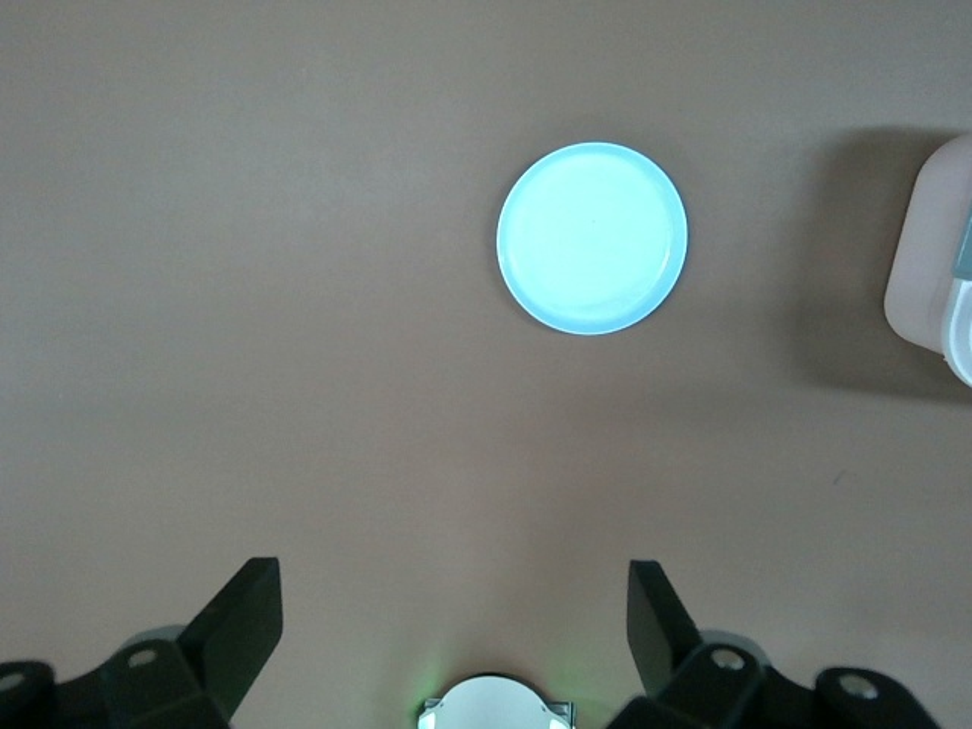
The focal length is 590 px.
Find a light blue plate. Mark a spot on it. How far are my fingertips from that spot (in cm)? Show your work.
Where the fingertips would meet: pixel (453, 593), depth ≈ 16.4 cm
Light blue plate: pixel (593, 236), depth ≈ 58.5 cm
Forward = object depth - fingertip depth = 58.5 - 16.4 = 42.1 cm
Right of the fingertips ≈ 11.2 cm
Down from the fingertips ≈ -19.6 cm
Distance = √(forward² + right² + down²) = √(42.1² + 11.2² + (-19.6)²) = 47.8 cm
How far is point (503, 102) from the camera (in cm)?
56.7
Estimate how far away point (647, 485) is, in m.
0.65
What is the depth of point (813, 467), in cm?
63.2
